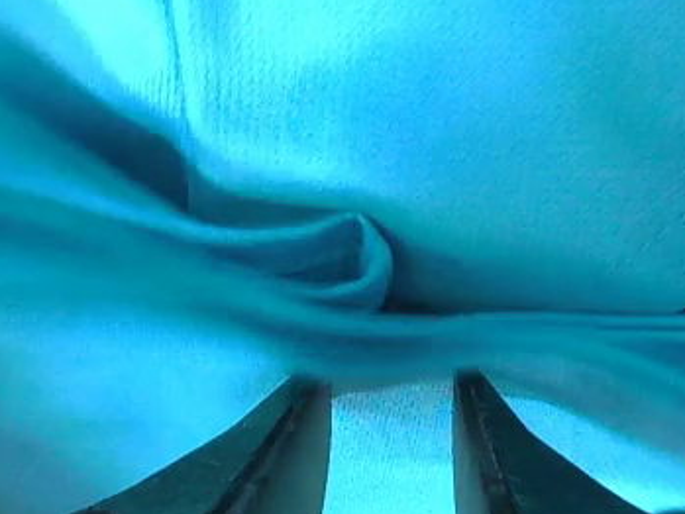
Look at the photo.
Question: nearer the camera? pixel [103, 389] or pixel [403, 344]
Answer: Pixel [403, 344]

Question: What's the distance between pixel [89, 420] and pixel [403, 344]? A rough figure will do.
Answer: 97 mm

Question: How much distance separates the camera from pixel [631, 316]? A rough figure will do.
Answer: 126 mm

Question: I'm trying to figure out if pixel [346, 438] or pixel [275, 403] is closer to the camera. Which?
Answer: Pixel [275, 403]

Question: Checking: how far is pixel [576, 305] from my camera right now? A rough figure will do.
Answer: 130 mm

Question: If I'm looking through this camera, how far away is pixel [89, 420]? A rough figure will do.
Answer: 199 mm

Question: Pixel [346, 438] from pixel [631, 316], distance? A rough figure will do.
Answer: 70 mm

